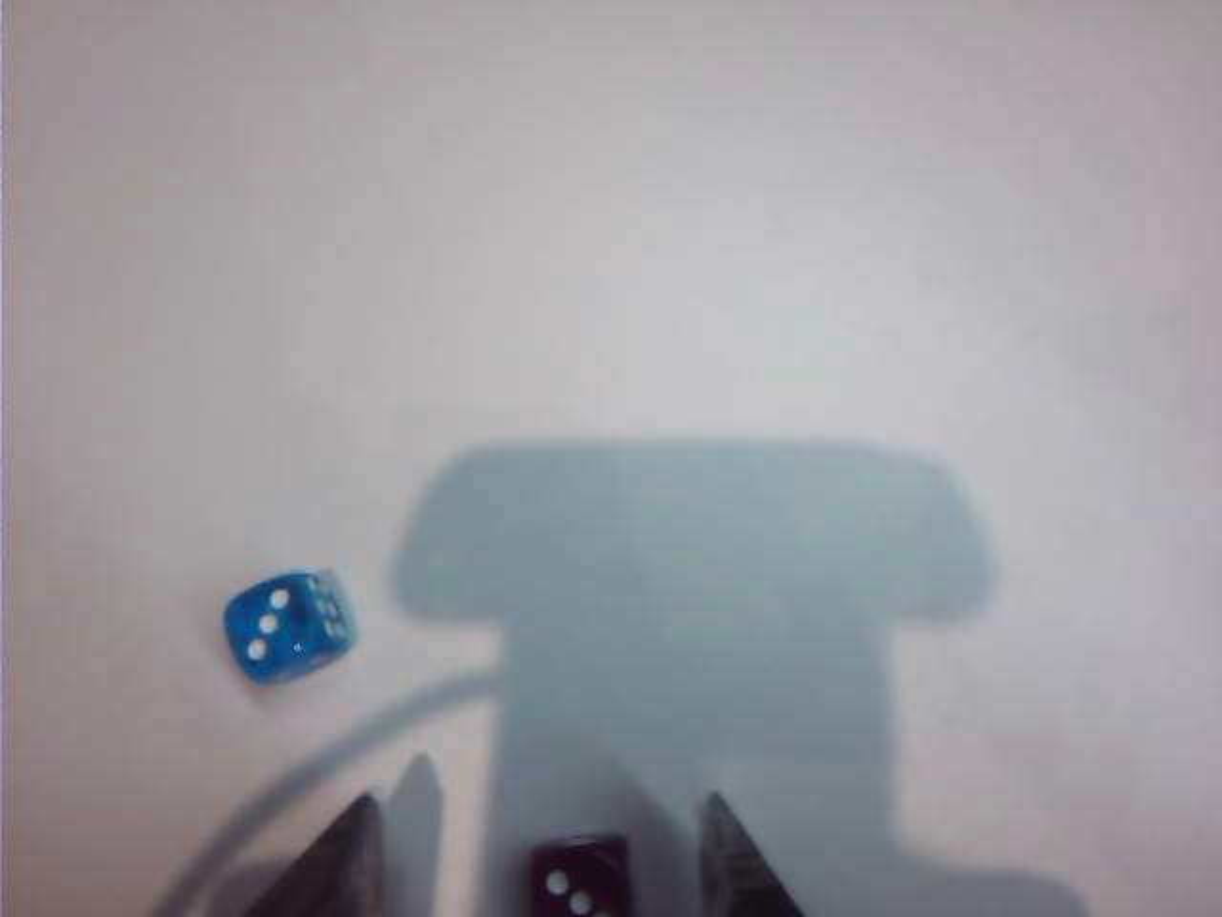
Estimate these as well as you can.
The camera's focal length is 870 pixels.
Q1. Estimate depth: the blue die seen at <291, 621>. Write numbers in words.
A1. twelve centimetres

